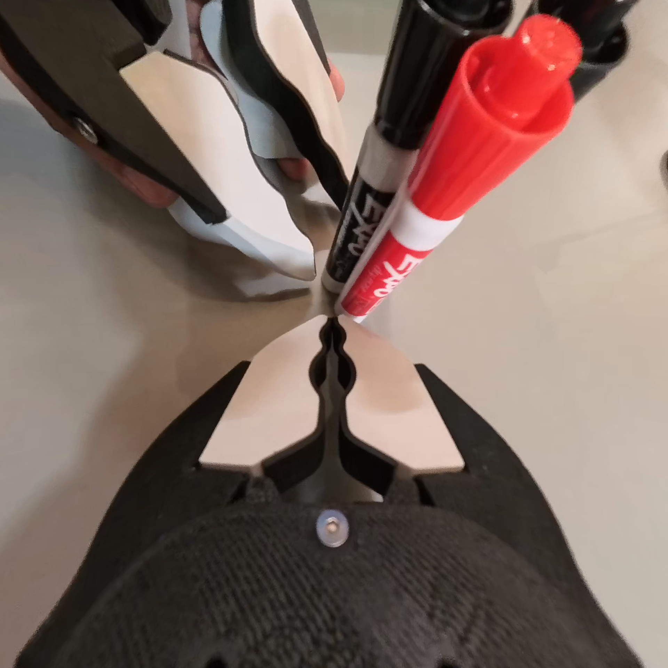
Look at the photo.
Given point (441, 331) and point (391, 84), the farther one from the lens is point (441, 331).
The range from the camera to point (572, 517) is 15.0 centimeters.
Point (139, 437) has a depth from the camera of 12.5 centimeters.
